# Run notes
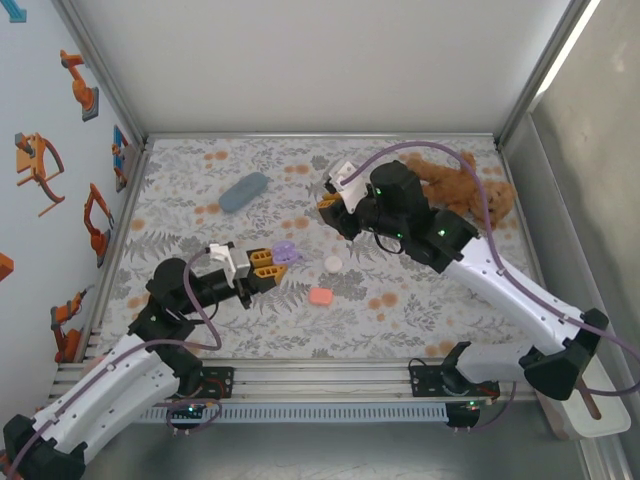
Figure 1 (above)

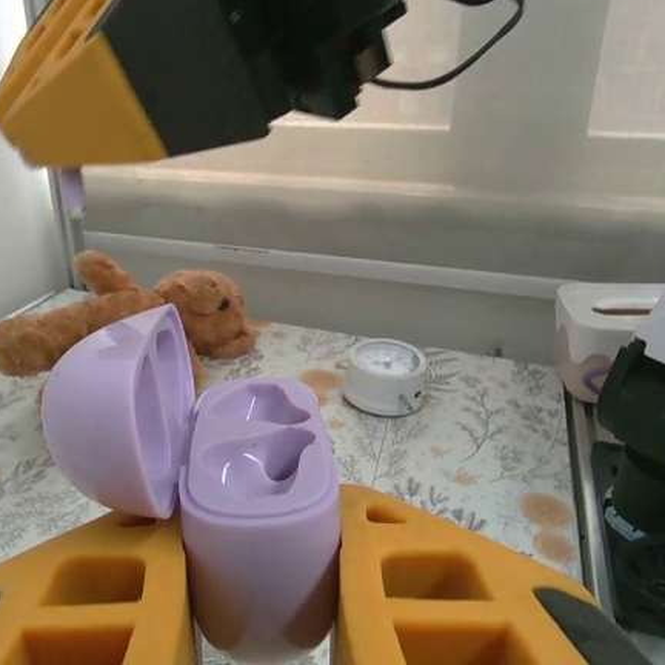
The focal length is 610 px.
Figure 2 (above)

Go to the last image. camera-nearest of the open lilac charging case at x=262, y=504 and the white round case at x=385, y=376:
open lilac charging case
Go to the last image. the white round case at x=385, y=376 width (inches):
3.1
